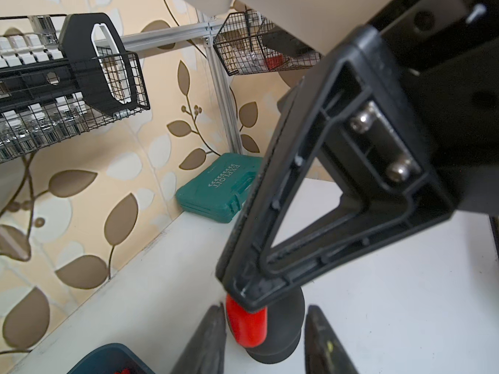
In image terms, is the blue tray seen at (109, 359) left of the end effector?
[A] No
[B] Yes
Answer: [B] Yes
What's the approach distance from the fingertips to the blue tray seen at (109, 359)?
[A] 0.150 meters
[B] 0.281 meters
Answer: [A] 0.150 meters
My hand camera: how far up or down to the blue tray seen at (109, 359) from my aim?
[A] down by 0.301 meters
[B] up by 0.301 meters
Answer: [A] down by 0.301 meters
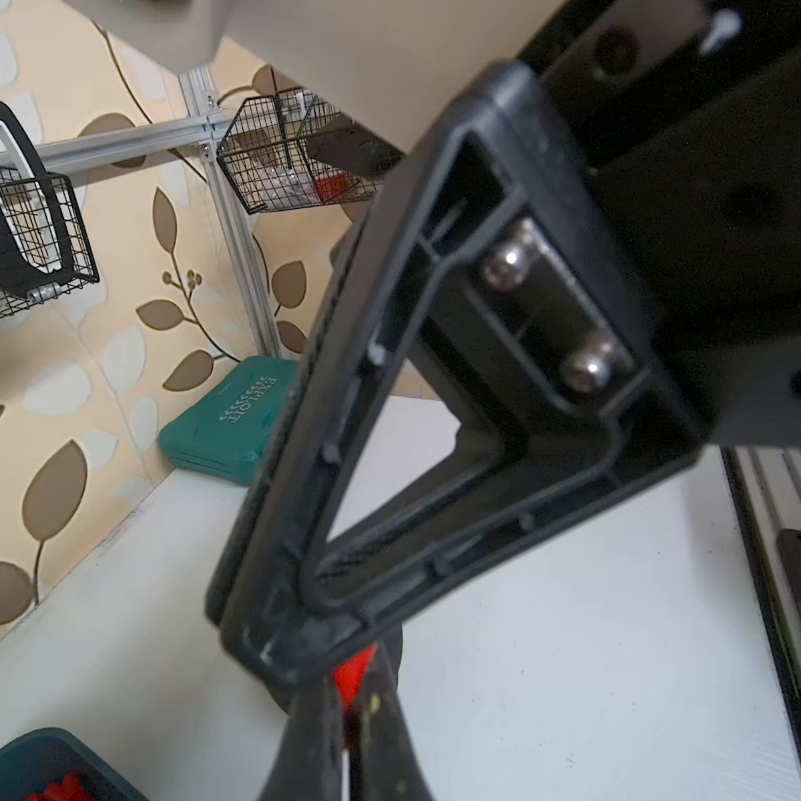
In image terms, is the blue tray seen at (39, 757) left of the end effector?
[A] No
[B] Yes
Answer: [B] Yes
What's the approach distance from the fingertips to the blue tray seen at (39, 757)?
[A] 0.242 meters
[B] 0.069 meters
[C] 0.130 meters
[D] 0.037 meters
Answer: [C] 0.130 meters
My hand camera: how far up or down to the blue tray seen at (39, 757) from my aim?
[A] up by 0.303 meters
[B] down by 0.303 meters
Answer: [B] down by 0.303 meters
